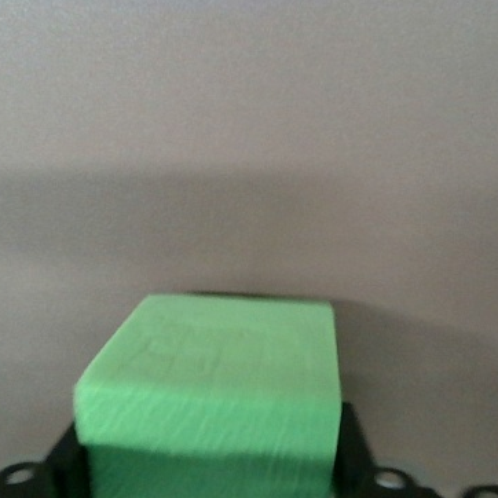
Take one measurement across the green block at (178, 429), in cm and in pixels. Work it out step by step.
Physical size ~ 6.0 cm
Endpoints: (77, 429), (337, 429)
Size in the image = 337 - 77 = 260 px
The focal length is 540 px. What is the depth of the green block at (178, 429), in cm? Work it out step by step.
Distance = focal length * physical size / size in the image = 540 * 6.0 / 260 = 12.5 cm
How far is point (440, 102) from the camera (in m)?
0.156
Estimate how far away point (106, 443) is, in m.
0.123
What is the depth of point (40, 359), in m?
0.207
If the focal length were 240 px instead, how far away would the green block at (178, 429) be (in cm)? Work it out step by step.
Distance = focal length * physical size / size in the image = 240 * 6.0 / 260 = 5.5 cm
